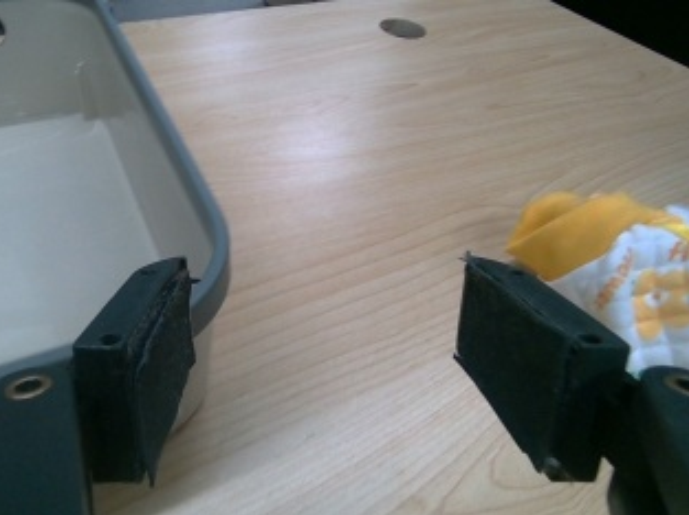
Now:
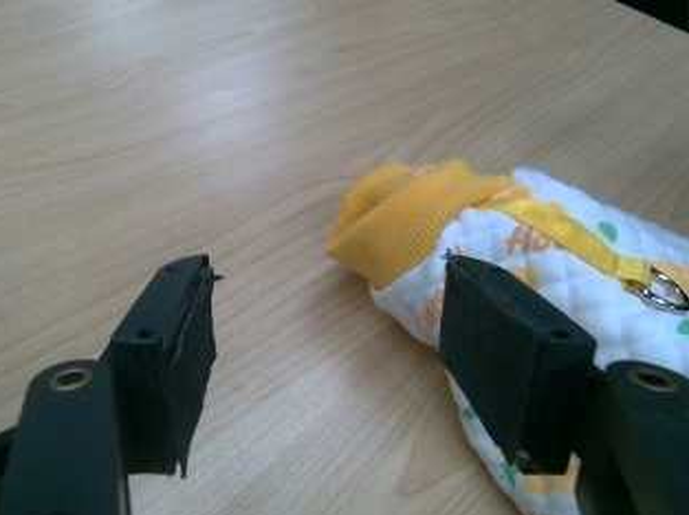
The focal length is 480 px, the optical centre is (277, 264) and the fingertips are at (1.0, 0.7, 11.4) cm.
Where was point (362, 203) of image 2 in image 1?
[541, 216]
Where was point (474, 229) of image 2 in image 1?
[642, 239]
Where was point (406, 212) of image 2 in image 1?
[585, 222]
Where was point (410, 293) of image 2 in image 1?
[586, 280]
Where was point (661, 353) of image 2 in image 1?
out of view
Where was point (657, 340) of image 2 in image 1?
out of view
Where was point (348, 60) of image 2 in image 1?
[497, 115]
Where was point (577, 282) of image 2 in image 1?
out of view
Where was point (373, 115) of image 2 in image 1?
[521, 160]
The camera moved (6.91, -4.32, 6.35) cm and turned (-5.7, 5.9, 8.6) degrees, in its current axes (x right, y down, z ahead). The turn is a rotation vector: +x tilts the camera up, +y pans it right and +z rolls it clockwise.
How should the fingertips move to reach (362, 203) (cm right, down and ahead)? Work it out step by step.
Match in image 1: (541, 216)
Lens distortion: small
Without the rotation = (541, 216) rotated by (5.7, -5.9, -8.6) degrees = (471, 136)
Shift in x = 471 − 362 = 109 px
Pixels from centre = 471 − 277 = 194 px
Depth = (focal length × move right − pixels from centre × move ahead) ÷ shift = (480 × 6.91 − 194 × 6.35) ÷ 109 = (3316.8 − 1231.9) ÷ 109 = 2084.9 ÷ 109 = 19.1 cm
Right of the camera = (x − centre x) × depth ÷ focal length = (362 − 277) × 19.1 ÷ 480 = 3.4 cm
Down from the camera = (y − centre y) × depth ÷ focal length = (203 − 264) × 19.1 ÷ 480 = -2.4 cm
Offset = (right, down, depth) − fingertips = (3.4, -2.4, 19.1) − (1.0, 0.7, 11.4) = (2.4, -3.1, 7.7) cm
Would the fingertips close on that exact spot? no
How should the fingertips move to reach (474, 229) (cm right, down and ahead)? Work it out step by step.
Match in image 1: (642, 239)
Lens distortion: small
Without the rotation = (642, 239) rotated by (5.7, -5.9, -8.6) degrees = (564, 146)
Shift in x = 564 − 474 = 90 px
Pixels from centre = 564 − 277 = 287 px
Depth = (focal length × move right − pixels from centre × move ahead) ÷ shift = (480 × 6.91 − 287 × 6.35) ÷ 90 = (3316.8 − 1822.45) ÷ 90 = 1494.35 ÷ 90 = 16.6 cm
Right of the camera = (x − centre x) × depth ÷ focal length = (474 − 277) × 16.6 ÷ 480 = 6.8 cm
Down from the camera = (y − centre y) × depth ÷ focal length = (229 − 264) × 16.6 ÷ 480 = -1.2 cm
Offset = (right, down, depth) − fingertips = (6.8, -1.2, 16.6) − (1.0, 0.7, 11.4) = (5.8, -1.9, 5.2) cm
Would the fingertips close on that exact spot? no
